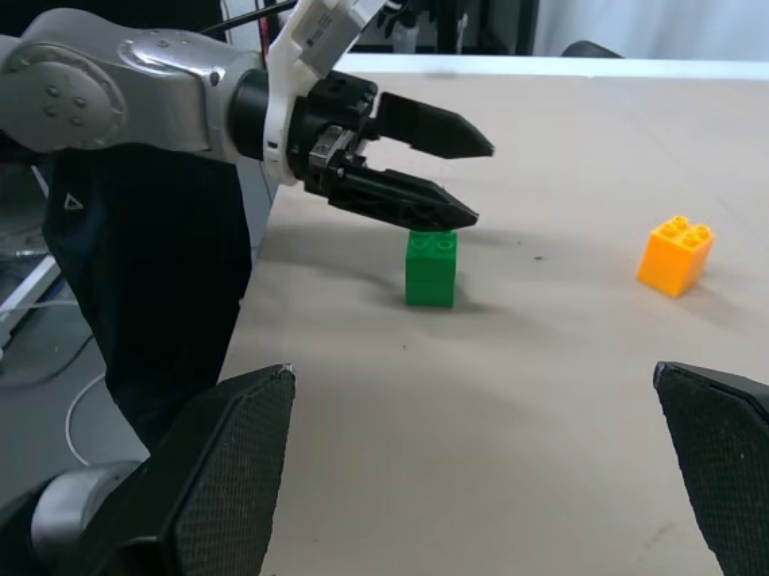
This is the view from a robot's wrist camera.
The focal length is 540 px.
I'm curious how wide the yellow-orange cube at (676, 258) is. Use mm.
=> About 43 millimeters
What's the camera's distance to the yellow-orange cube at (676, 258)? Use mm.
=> About 335 millimeters
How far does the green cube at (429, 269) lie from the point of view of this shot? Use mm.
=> About 317 millimeters
